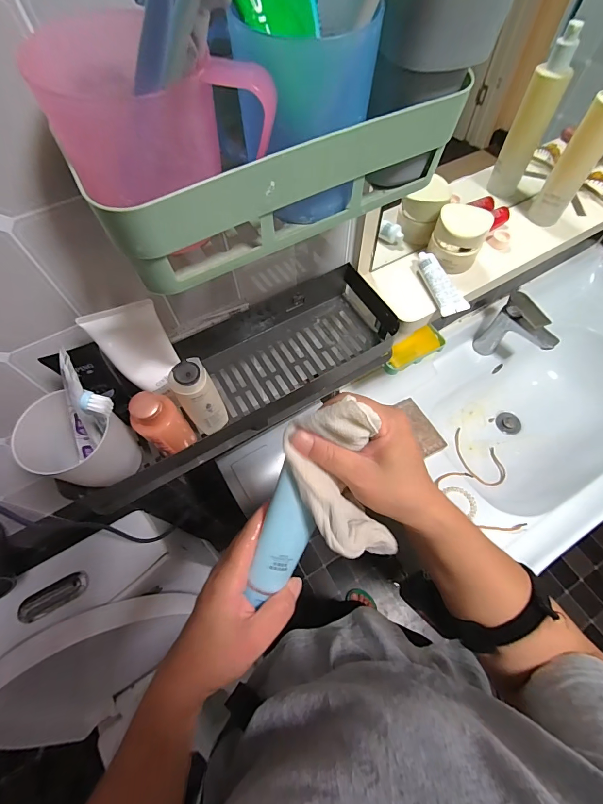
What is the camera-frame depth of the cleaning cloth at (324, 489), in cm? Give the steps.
Edges: (332, 403), (353, 559)
True span across the line of sight ≈ 11.9 cm
Span in the image = √((353 − 332)² + (559 − 403)²) = 157 px
Focal length ≈ 350 px
Distance from the camera = focal length × true span / span in the image = 350 × 11.9 / 157 = 26.5 cm
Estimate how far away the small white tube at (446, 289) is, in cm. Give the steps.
Edges: (418, 254), (461, 312)
True span across the line of sight ≈ 9.1 cm
Span in the image = √((461 − 418)² + (312 − 254)²) = 72 px
Distance from the camera = focal length × true span / span in the image = 350 × 9.1 / 72 = 44.2 cm
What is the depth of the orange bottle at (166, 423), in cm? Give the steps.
Edges: (133, 396), (186, 448)
True span across the line of sight ≈ 7.4 cm
Span in the image = √((186 − 133)² + (448 − 396)²) = 74 px
Distance from the camera = focal length × true span / span in the image = 350 × 7.4 / 74 = 35.0 cm
